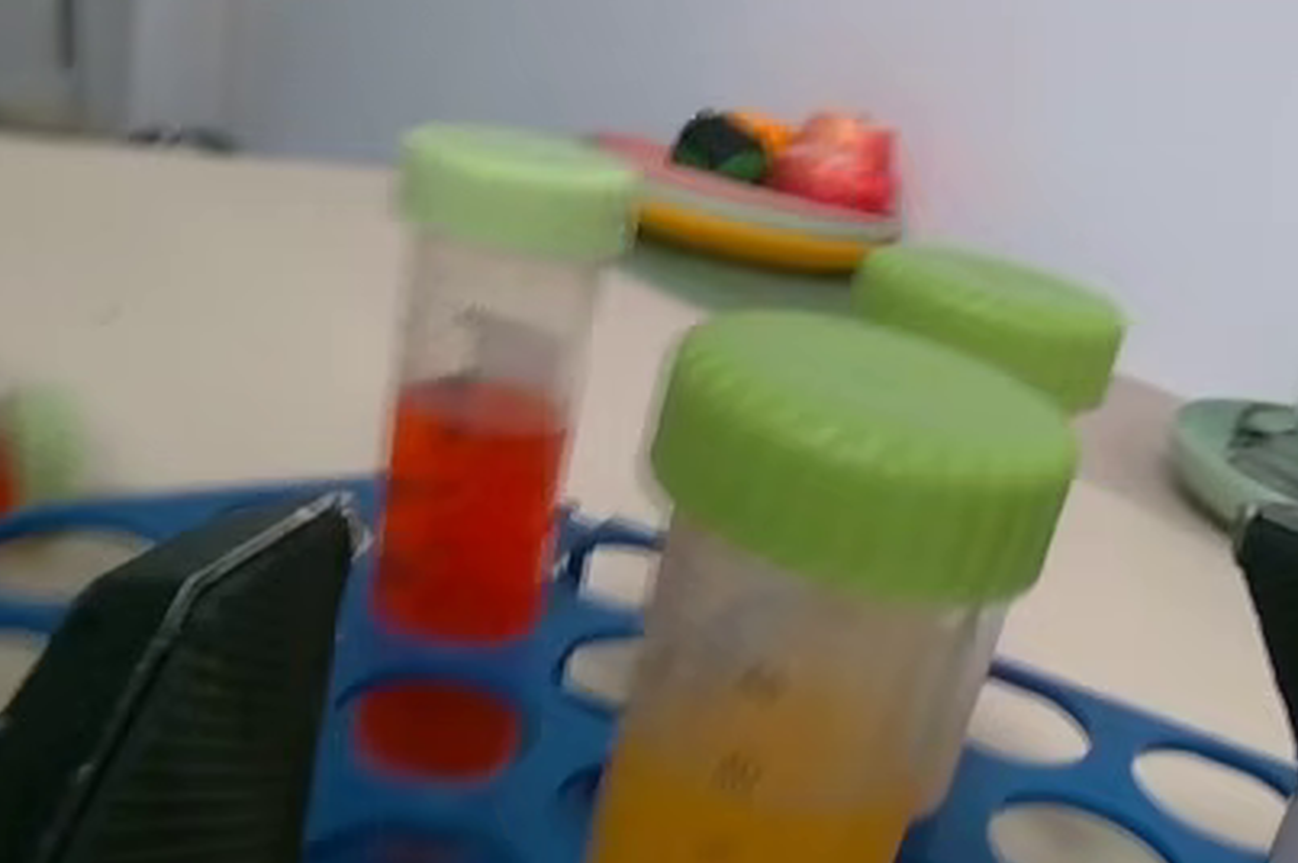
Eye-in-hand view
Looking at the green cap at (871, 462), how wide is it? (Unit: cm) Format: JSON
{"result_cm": 3.3}
